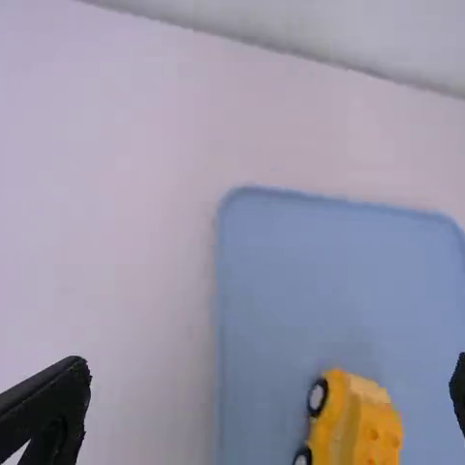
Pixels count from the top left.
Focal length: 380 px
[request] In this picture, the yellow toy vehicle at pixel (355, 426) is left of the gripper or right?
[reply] Right!
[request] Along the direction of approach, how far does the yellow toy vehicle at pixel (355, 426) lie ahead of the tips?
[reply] 9.6 centimeters forward.
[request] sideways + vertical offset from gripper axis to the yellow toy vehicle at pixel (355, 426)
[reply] 5.3 centimeters right, 14.4 centimeters down.
